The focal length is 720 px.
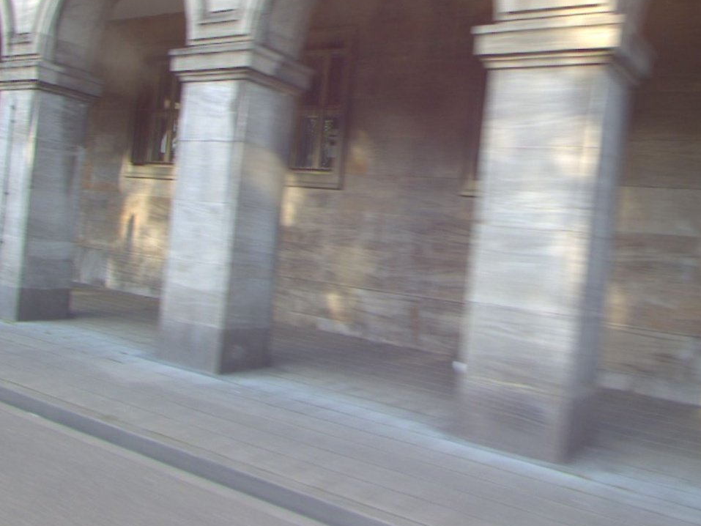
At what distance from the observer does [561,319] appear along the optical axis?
5189 millimetres

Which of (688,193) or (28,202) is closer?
(688,193)

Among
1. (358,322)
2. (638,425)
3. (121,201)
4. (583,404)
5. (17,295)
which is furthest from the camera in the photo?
(121,201)

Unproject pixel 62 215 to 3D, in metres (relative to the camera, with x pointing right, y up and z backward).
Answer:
(-3.70, 0.59, -9.96)

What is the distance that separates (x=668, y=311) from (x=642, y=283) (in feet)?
1.44

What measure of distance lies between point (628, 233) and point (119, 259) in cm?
951

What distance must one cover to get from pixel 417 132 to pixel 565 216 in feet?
17.1

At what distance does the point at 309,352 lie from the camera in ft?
30.3

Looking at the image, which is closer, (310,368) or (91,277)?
(310,368)

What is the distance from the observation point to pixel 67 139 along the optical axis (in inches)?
390

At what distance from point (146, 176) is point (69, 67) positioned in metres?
3.97

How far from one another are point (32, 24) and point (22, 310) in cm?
343

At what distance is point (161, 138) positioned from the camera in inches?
533

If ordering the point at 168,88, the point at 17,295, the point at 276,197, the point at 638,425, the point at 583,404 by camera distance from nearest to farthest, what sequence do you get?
the point at 583,404, the point at 638,425, the point at 276,197, the point at 17,295, the point at 168,88

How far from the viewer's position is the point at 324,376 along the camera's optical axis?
7.79 m

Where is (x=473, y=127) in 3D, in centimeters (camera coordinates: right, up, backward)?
(167, 176, -964)

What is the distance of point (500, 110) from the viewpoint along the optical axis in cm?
563

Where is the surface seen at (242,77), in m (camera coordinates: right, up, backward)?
(-1.04, 1.77, -7.35)

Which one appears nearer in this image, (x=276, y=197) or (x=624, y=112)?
(x=624, y=112)

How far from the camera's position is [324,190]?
11.1 metres

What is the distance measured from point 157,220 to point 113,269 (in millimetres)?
1452

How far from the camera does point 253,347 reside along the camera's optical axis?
25.2ft

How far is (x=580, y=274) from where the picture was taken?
5.15m
